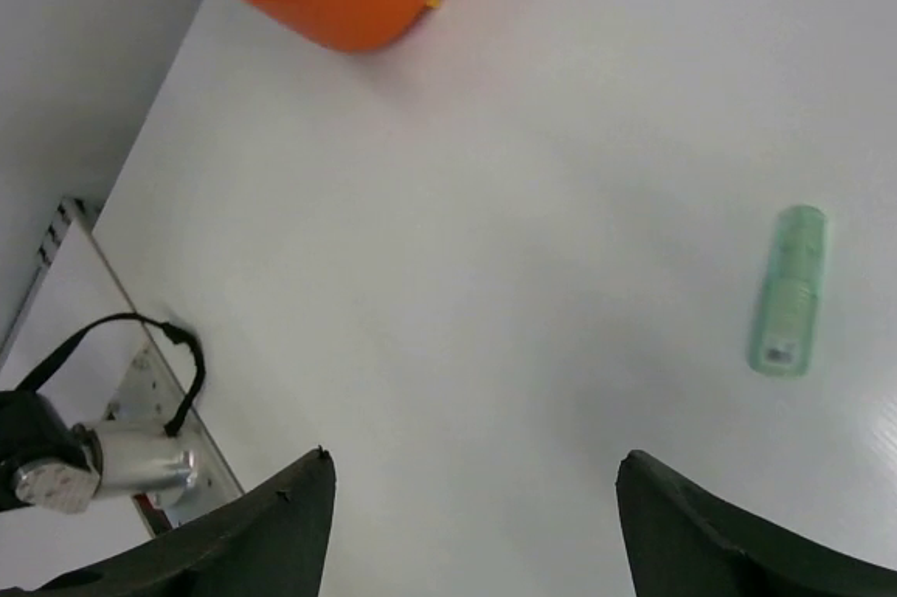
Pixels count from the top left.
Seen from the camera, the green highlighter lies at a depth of 302 millimeters.
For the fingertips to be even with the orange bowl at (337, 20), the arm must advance 362 millimeters.
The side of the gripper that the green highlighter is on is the right.
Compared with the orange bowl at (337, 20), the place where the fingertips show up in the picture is lower.
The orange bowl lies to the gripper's left.
